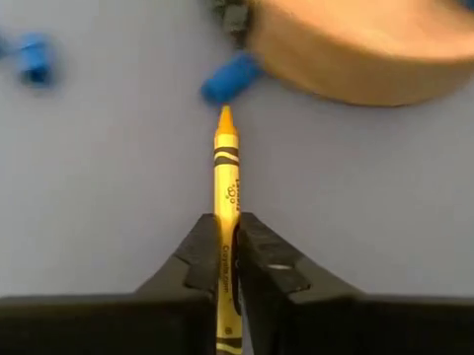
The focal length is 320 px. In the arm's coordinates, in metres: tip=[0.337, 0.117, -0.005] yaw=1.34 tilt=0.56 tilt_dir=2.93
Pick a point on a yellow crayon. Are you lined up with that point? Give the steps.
Yellow crayon: pixel (225, 162)
Going straight down, the gripper lands at: (230, 231)
Gap right in the image ~ -0.001 m
Gap up in the image ~ 0.023 m
Image right, in the arm's axes = (cos(yaw), sin(yaw)) = (cos(1.34), sin(1.34)) = (0.229, 0.973)
Image up, in the arm's axes = (-sin(yaw), cos(yaw)) = (-0.973, 0.229)
Move = gap right * image right + gap up * image up = -0.001 * (0.229, 0.973) + 0.023 * (-0.973, 0.229) = (-0.023, 0.004) m
Goal = tip + move = (0.337, 0.117) + (-0.023, 0.004) = (0.314, 0.121) m
Length of the move = sqrt((-0.023)**2 + 0.004**2) = 0.023 m
Lined up (within 0.02 m)? 0.023 >= 0.02, so no
